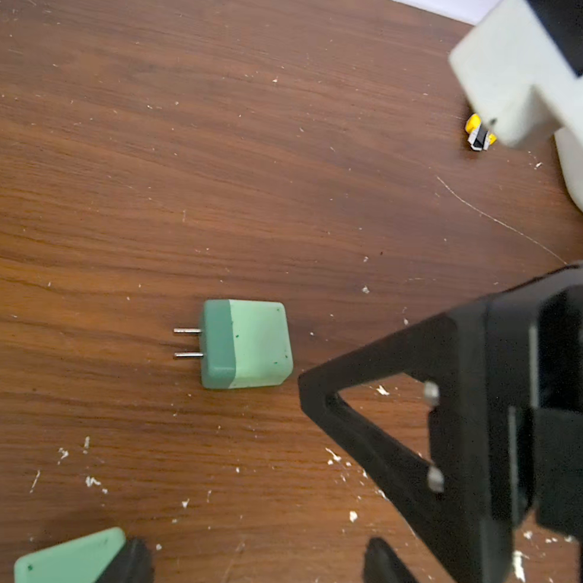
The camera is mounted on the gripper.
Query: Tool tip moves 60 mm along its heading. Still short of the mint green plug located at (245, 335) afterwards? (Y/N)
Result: Y
